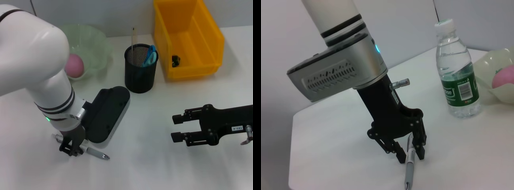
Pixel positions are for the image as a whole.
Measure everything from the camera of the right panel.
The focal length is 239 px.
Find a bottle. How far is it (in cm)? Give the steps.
Pixel: (456, 75)
Edges: (442, 21), (469, 116)
Size in pixels = √((469 - 442)² + (116 - 21)²) = 99 px
True size ≈ 17.9 cm
Depth = focal length × true size / size in pixels = 239 × 17.9 / 99 = 43.2 cm
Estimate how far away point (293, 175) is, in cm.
48.5
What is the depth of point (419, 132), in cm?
34.5
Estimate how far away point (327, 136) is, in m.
0.59
